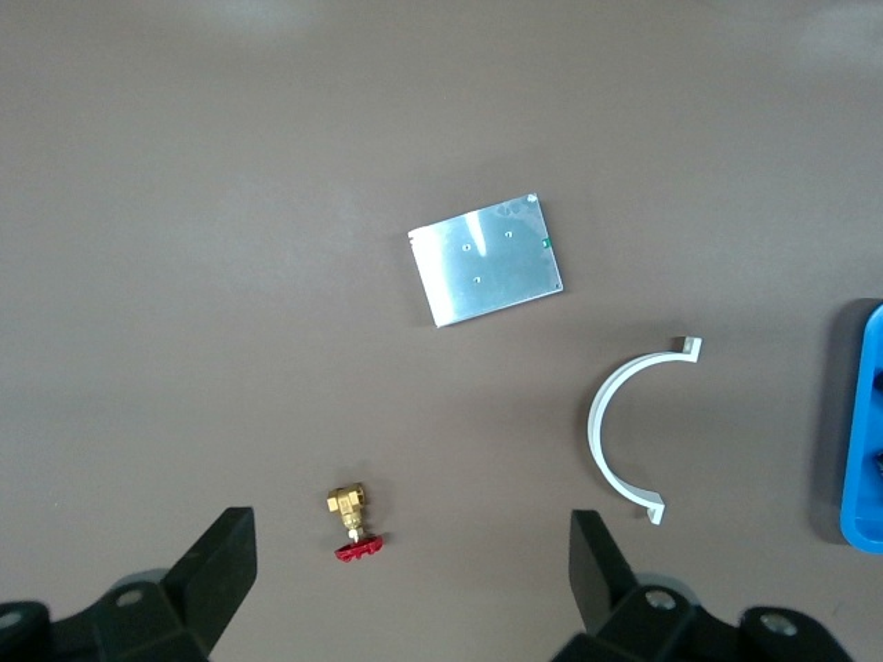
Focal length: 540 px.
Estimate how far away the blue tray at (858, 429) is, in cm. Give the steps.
Real size ≈ 21.3 cm
Edge pixels: (860, 342), (860, 550)
Size in the image = 550 − 342 = 208 px
Depth = focal length × real size / size in the image = 540 × 21.3 / 208 = 55.3 cm
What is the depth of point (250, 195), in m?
0.563
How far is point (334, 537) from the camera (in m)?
0.597
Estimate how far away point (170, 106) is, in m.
0.556
